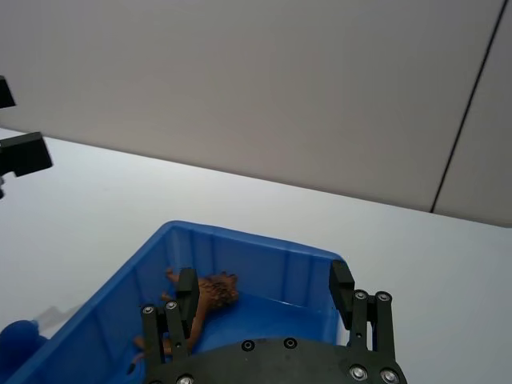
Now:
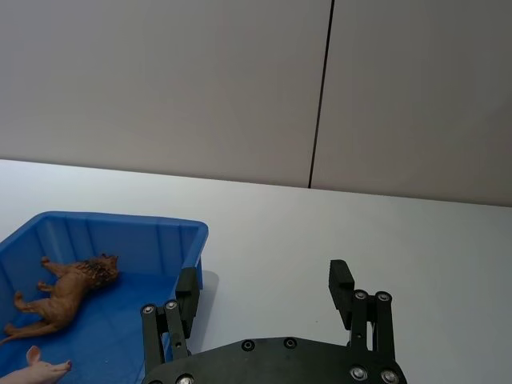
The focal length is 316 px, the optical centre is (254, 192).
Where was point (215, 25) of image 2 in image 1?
[350, 26]
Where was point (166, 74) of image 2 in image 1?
[287, 78]
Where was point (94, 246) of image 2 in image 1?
[215, 262]
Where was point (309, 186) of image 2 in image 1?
[431, 210]
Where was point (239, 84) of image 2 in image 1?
[367, 92]
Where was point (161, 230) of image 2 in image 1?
[290, 257]
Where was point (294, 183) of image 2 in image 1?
[416, 205]
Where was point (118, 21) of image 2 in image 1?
[244, 22]
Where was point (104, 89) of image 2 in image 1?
[220, 91]
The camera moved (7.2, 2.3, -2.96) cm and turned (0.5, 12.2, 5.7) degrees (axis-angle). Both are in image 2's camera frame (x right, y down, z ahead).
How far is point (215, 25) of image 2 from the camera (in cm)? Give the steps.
Match in image 1: (350, 26)
Lens distortion: small
Without the rotation = (350, 26) rotated by (-0.5, -12.2, -5.7) degrees = (264, 30)
Shift in x = 264 - 215 = 49 px
Pixels from centre = 264 - 254 = 10 px
Depth = (focal length * move right - pixels from centre * move ahead) / shift = (316 * 7.2 - 10 * (-2.96)) / 49 = (2275.2 - (-29.6)) / 49 = 2304.8 / 49 = 47.0 cm
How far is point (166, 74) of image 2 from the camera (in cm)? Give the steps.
Match in image 1: (287, 78)
Lens distortion: small
Without the rotation = (287, 78) rotated by (-0.5, -12.2, -5.7) degrees = (208, 81)
Shift in x = 208 - 166 = 42 px
Pixels from centre = 208 - 254 = -46 px
Depth = (focal length * move right - pixels from centre * move ahead) / shift = (316 * 7.2 - (-46) * (-2.96)) / 42 = (2275.2 - 136.16) / 42 = 2139.04 / 42 = 50.9 cm
